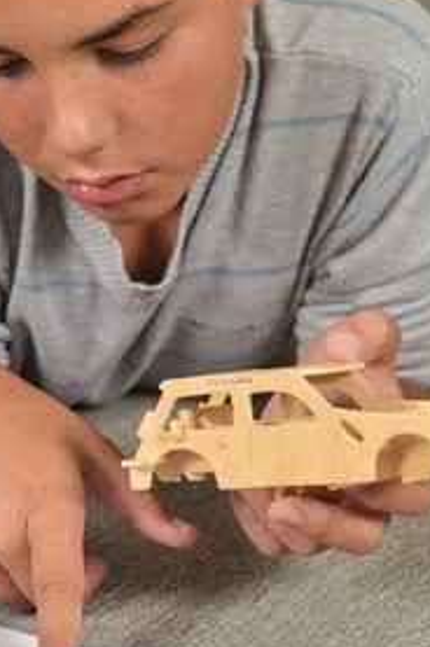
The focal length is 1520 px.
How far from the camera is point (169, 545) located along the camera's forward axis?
998mm

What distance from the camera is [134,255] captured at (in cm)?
129

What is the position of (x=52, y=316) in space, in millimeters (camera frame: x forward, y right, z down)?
(1290, -139, -6)

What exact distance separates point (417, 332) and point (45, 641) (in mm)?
481

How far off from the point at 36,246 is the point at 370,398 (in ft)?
1.47

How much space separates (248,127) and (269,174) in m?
0.04

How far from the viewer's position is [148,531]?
983 millimetres

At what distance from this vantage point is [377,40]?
1239mm

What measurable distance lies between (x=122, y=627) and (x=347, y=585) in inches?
6.1

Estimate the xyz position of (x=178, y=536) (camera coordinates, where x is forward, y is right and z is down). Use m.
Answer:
(0.98, -0.02, 0.14)

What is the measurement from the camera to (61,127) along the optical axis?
0.95 metres

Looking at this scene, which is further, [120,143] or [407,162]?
[407,162]

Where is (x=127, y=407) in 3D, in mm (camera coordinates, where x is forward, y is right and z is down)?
(1374, -80, 76)

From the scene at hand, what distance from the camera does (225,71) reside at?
1049 millimetres

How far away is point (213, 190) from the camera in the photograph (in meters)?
1.25

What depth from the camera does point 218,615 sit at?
98 centimetres

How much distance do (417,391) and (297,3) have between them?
13.3 inches

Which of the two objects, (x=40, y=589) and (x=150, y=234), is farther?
(x=150, y=234)

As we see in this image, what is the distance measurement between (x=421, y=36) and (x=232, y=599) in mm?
523

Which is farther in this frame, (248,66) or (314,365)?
(248,66)

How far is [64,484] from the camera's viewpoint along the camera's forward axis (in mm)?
955
